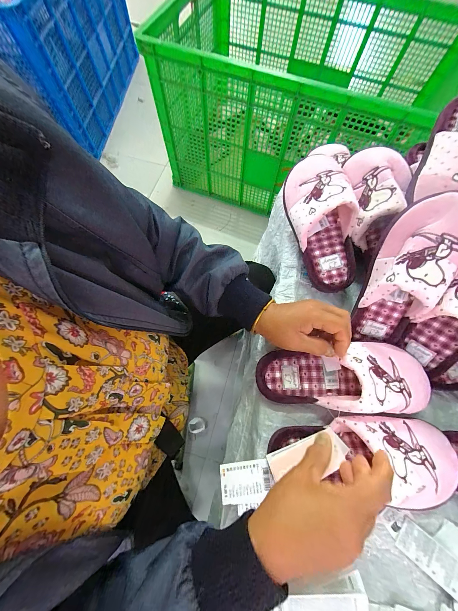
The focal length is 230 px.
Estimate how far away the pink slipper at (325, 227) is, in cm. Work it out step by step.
Opposite edges: (313, 150), (338, 292)
Physical span across the line of sight ≈ 24.2 cm
Apparent span = √((338 - 313)² + (292 - 150)²) = 144 px
Distance = focal length · physical span / apparent span = 230 · 24.2 / 144 = 38.7 cm
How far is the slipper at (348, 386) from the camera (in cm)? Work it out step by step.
Opposite edges: (255, 379), (429, 379)
Physical span across the line of sight ≈ 24.1 cm
Apparent span = 429 - 255 = 174 px
Distance = focal length · physical span / apparent span = 230 · 24.1 / 174 = 31.9 cm
